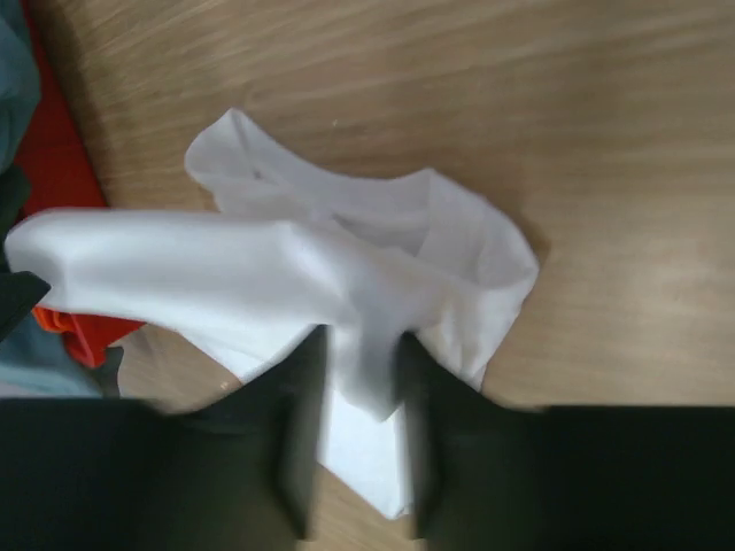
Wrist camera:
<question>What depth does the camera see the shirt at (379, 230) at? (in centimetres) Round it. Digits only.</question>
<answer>24</answer>
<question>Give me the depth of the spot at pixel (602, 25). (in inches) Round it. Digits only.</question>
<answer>6</answer>
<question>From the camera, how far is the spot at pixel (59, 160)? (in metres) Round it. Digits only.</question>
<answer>0.42</answer>
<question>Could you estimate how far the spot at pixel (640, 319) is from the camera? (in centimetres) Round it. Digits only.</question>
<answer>19</answer>
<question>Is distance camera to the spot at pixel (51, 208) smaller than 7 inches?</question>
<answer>No</answer>
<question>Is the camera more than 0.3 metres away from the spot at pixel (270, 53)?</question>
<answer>No</answer>
